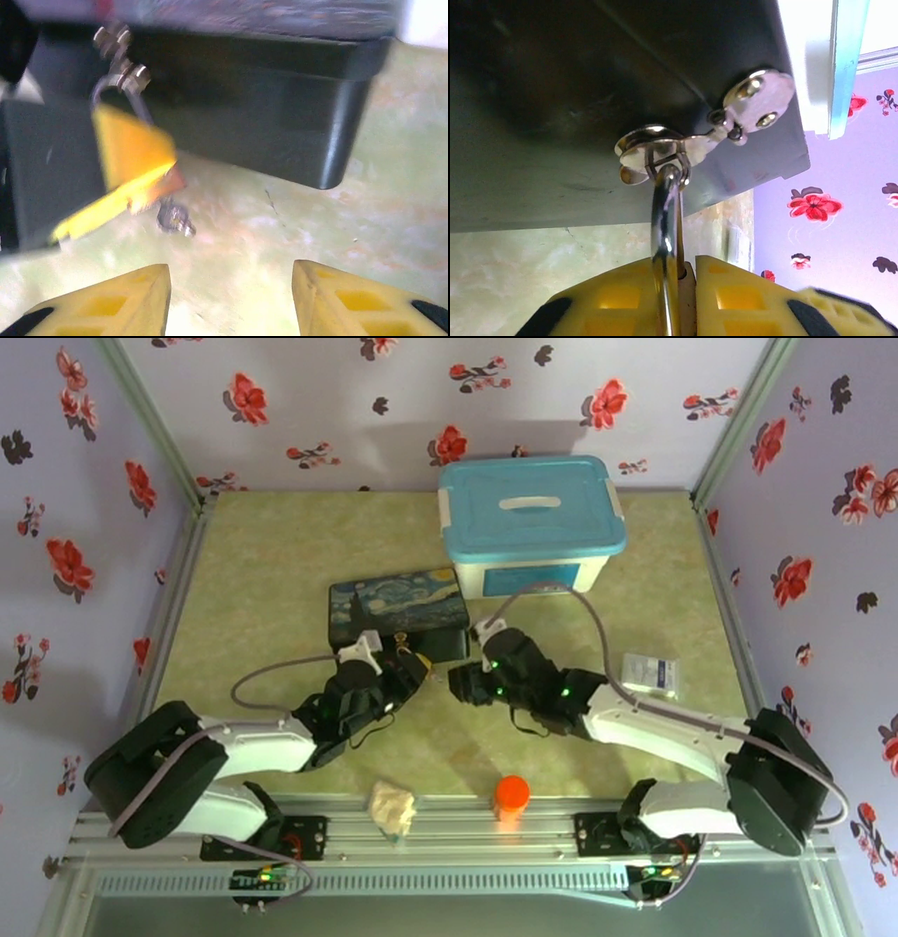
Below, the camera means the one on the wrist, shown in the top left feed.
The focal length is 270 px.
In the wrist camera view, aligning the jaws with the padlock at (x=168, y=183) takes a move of 3 cm left and 1 cm up.
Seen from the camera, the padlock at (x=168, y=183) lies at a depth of 13 cm.
